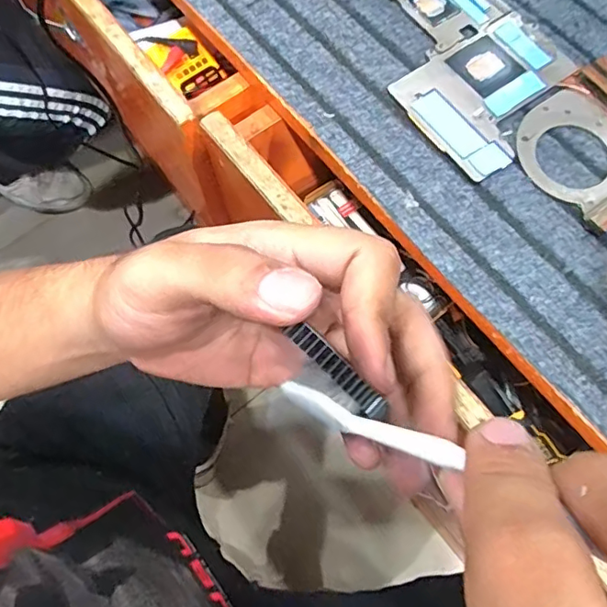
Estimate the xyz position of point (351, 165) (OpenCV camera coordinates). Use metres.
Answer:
(0.033, -0.094, 0.358)

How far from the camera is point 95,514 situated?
0.35 m

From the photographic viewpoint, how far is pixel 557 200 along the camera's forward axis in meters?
0.34

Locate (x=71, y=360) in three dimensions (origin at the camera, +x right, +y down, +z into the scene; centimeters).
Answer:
(-10.9, 2.6, 25.4)

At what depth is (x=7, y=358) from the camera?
0.837 feet

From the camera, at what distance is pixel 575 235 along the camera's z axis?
0.34 metres

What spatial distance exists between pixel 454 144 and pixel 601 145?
0.10 m

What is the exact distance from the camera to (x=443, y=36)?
0.38 metres

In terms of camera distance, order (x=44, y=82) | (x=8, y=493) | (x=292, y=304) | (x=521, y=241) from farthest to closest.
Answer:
(x=44, y=82), (x=521, y=241), (x=8, y=493), (x=292, y=304)

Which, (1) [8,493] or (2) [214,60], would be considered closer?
(1) [8,493]

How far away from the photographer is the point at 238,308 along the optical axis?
0.15 m

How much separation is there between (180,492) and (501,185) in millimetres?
436

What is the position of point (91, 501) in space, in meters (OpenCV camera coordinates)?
(-0.138, 0.129, 0.358)

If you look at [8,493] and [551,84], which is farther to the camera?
[551,84]

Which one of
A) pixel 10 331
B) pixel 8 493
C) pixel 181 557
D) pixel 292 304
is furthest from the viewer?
pixel 181 557

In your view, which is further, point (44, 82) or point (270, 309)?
point (44, 82)

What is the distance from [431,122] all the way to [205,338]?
23.4cm

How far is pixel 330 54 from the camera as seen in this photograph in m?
0.39

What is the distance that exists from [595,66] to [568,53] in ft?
0.08

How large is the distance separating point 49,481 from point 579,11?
19.73 inches

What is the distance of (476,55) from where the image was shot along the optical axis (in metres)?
0.38

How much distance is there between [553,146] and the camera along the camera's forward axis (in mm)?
356

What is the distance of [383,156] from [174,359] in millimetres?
208
